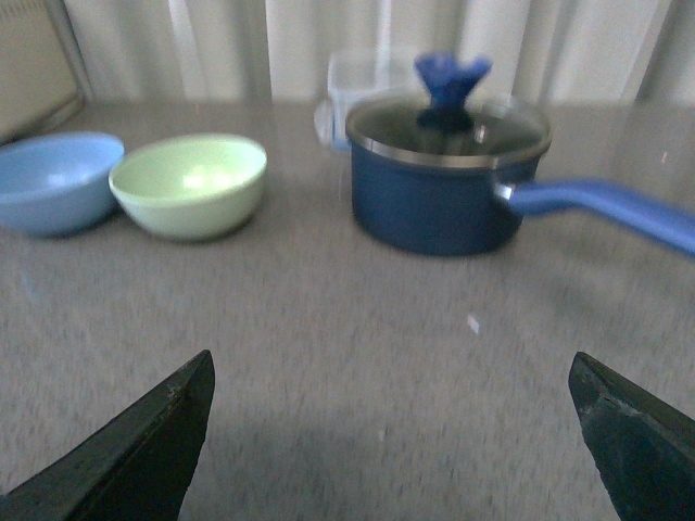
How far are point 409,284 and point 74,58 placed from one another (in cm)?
68.7

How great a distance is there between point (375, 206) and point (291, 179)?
0.502 ft

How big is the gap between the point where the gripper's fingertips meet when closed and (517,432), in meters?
0.169

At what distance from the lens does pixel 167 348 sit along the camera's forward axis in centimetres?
28.2

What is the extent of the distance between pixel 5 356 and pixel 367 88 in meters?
0.594

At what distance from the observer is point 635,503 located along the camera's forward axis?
0.264 ft

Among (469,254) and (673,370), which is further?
(469,254)

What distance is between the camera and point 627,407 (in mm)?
81

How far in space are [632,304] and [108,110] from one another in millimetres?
750

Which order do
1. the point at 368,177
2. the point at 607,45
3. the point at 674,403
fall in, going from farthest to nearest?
the point at 607,45, the point at 368,177, the point at 674,403

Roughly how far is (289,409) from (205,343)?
3.11 inches

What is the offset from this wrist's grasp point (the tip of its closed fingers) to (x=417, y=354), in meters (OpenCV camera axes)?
(0.036, 0.034, 0.175)

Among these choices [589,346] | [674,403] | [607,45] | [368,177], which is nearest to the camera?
[674,403]

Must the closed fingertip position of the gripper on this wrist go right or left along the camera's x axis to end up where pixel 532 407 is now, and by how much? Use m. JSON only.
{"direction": "right", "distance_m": 0.096}

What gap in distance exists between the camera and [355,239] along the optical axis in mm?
382

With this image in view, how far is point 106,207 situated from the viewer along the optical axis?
15.33 inches

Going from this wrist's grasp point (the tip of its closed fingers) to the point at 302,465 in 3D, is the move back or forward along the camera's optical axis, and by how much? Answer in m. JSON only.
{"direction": "forward", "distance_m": 0.118}

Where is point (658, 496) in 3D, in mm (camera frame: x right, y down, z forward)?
(54, 40, 75)

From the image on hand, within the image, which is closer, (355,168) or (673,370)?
(673,370)

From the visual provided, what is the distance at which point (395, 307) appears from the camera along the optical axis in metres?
0.310

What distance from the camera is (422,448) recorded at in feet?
0.737

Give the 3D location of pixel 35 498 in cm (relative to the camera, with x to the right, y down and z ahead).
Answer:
(-4.3, 3.2, 5.9)

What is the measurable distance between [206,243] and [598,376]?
34.1 centimetres

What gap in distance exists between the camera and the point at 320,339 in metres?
0.287

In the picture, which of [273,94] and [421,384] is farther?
[273,94]

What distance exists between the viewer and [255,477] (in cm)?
21.4

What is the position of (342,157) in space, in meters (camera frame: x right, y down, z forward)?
(-0.006, -0.130, 0.521)
